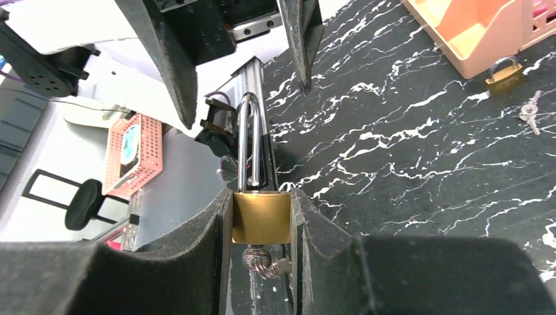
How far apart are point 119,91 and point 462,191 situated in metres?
0.50

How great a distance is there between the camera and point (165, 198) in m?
0.79

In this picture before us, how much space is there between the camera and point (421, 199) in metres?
0.37

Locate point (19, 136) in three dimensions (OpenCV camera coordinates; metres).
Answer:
(-1.819, -0.171, 1.978)

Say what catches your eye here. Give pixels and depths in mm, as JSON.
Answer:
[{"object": "peach plastic slotted organiser", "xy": [485, 33], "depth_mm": 335}, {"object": "small silver key", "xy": [257, 259], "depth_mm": 150}]

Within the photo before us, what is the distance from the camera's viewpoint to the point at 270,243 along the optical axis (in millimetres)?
144

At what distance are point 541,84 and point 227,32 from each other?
0.37 m

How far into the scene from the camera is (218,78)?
83.0 cm

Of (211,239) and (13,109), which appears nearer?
(211,239)

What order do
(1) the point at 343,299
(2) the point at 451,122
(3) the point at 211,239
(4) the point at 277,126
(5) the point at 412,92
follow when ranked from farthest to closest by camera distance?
(4) the point at 277,126 > (5) the point at 412,92 > (2) the point at 451,122 > (3) the point at 211,239 > (1) the point at 343,299

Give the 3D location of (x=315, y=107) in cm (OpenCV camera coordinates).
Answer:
(7.2, -10.5, 56.3)

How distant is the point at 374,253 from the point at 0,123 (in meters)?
2.69

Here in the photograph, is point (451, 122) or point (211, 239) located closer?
point (211, 239)

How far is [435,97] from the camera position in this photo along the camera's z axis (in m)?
0.41

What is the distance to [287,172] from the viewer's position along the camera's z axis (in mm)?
538

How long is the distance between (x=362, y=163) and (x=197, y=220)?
381 millimetres

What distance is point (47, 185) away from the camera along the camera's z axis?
6.106 feet

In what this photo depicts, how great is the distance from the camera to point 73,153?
2215 mm
